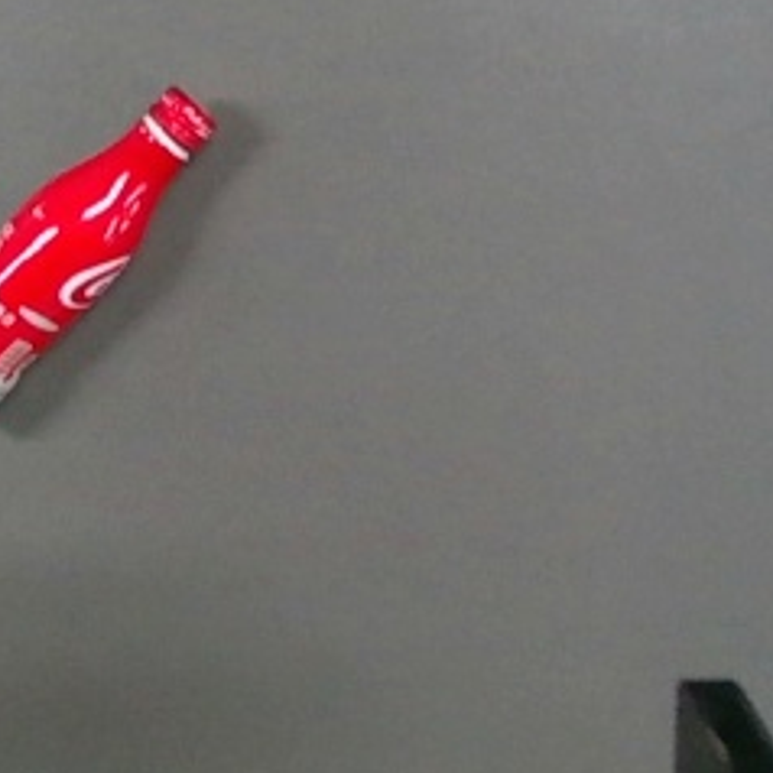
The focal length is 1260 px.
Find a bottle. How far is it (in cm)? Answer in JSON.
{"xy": [66, 248], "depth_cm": 52.9}
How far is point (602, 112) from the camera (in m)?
0.585
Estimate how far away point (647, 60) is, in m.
0.583
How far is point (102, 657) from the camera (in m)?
0.602
